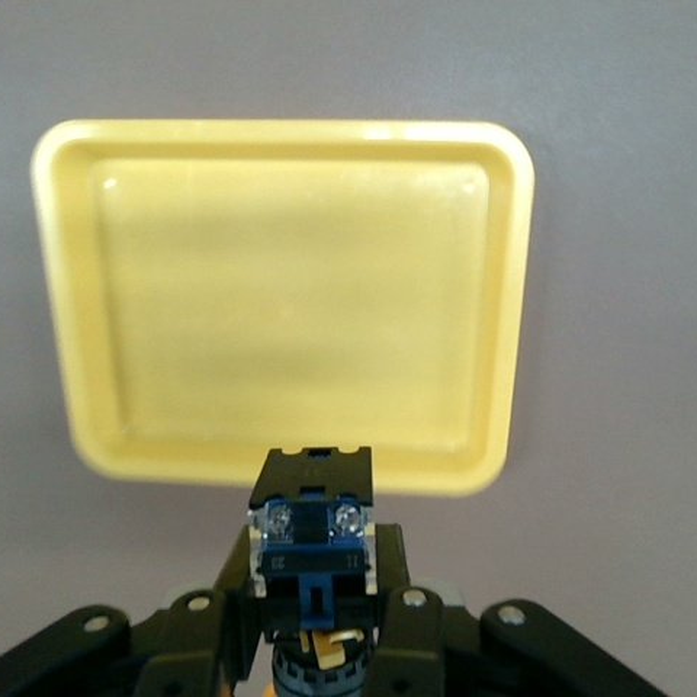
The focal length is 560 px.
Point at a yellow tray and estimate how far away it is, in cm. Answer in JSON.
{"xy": [269, 283], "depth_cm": 41.5}
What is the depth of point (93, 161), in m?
0.393
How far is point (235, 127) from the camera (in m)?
0.361
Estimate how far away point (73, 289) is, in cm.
40.5
